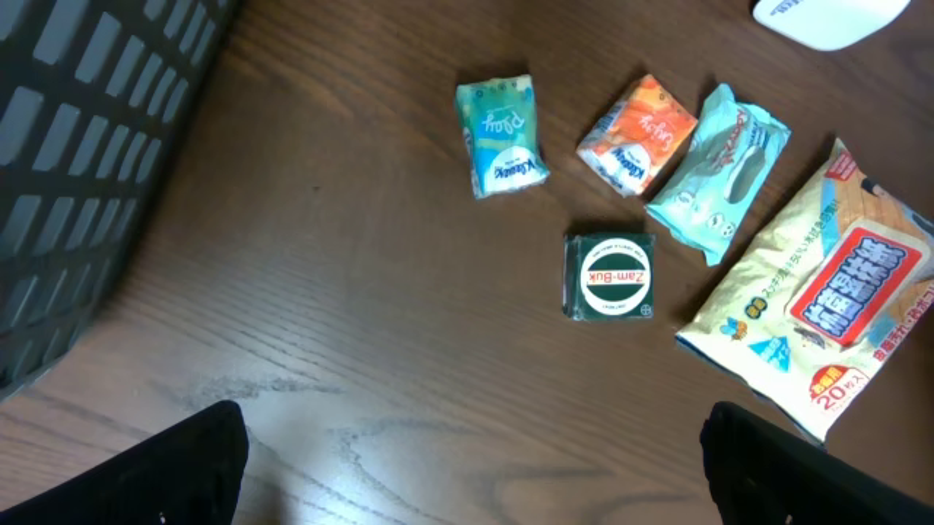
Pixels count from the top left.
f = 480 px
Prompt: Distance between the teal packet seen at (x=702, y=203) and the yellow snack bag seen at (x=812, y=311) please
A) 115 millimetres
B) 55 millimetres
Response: A) 115 millimetres

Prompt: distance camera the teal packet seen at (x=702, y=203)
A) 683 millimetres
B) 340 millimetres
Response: B) 340 millimetres

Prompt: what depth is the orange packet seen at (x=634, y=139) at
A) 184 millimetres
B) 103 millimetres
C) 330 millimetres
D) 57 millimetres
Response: C) 330 millimetres

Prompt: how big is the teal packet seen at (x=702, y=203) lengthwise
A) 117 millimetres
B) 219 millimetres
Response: A) 117 millimetres

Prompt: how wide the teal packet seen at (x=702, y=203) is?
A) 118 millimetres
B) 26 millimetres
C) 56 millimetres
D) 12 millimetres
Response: C) 56 millimetres

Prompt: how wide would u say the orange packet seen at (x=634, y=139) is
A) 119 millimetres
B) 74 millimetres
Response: B) 74 millimetres

